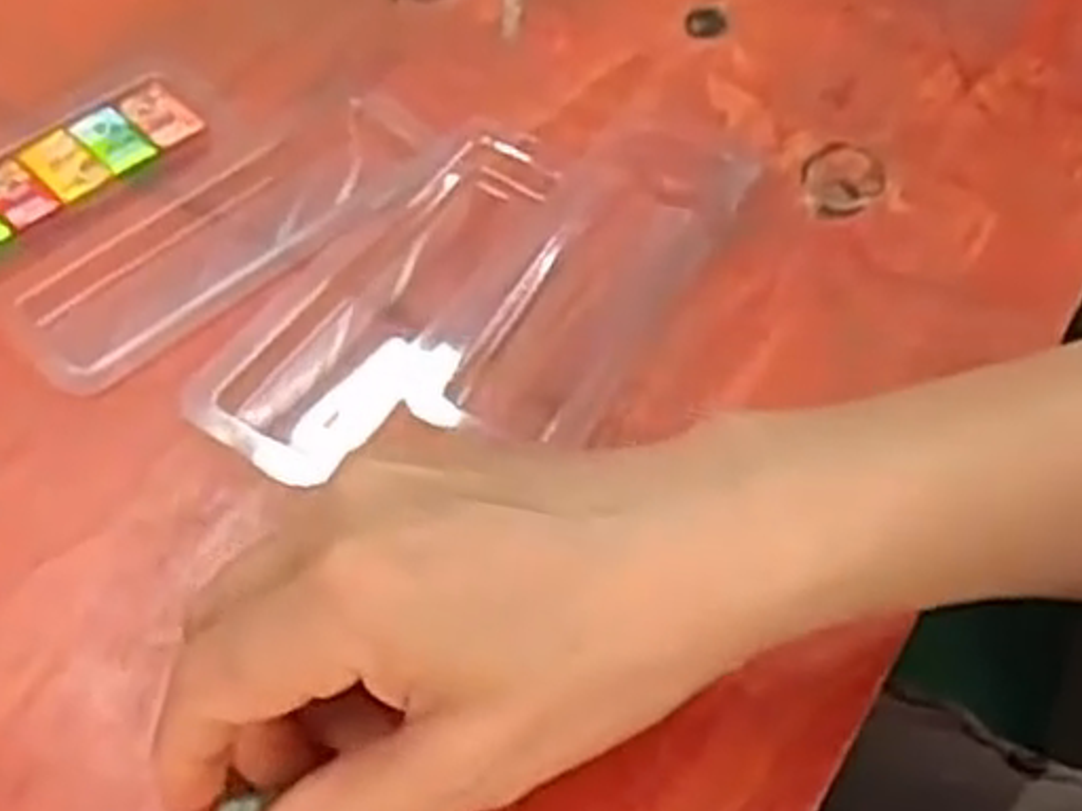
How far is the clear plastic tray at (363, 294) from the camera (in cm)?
40.3
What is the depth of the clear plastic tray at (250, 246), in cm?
41.2
